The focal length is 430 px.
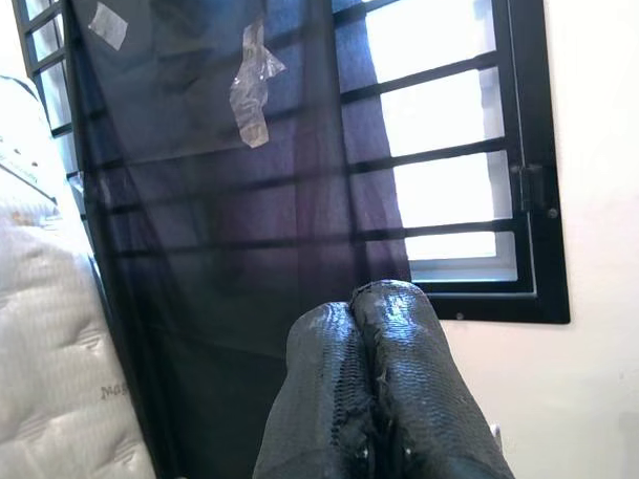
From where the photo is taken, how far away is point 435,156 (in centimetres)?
58.0

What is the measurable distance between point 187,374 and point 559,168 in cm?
76.2

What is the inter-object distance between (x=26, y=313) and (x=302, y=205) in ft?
1.90

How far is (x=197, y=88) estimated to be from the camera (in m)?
0.72

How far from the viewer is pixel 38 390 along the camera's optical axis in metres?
0.79

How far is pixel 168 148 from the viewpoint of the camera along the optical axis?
79.7cm

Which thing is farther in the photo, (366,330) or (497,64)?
(497,64)

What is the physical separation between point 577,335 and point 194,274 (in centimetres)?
63.3

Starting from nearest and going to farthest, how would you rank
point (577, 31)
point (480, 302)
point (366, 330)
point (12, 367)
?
point (366, 330), point (577, 31), point (480, 302), point (12, 367)

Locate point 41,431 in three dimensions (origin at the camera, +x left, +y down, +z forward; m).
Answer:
(0.507, 0.350, 0.780)

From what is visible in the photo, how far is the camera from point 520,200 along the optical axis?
529mm

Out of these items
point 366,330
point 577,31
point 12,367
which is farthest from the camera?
point 12,367

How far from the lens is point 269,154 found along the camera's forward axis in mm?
670

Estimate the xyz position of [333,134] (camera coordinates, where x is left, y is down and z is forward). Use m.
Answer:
(-0.019, -0.149, 0.605)

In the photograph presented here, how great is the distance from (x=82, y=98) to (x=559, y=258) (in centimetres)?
92.7

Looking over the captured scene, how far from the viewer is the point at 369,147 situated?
594 millimetres

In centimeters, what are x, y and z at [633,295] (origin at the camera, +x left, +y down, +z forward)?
(-35.1, 6.2, 48.3)

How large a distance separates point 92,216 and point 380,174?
2.157 feet

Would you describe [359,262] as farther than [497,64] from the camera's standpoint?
Yes

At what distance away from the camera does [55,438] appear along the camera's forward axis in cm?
79.4

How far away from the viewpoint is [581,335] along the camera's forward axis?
517mm

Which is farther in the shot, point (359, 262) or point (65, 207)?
point (65, 207)

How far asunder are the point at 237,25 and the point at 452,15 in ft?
1.06
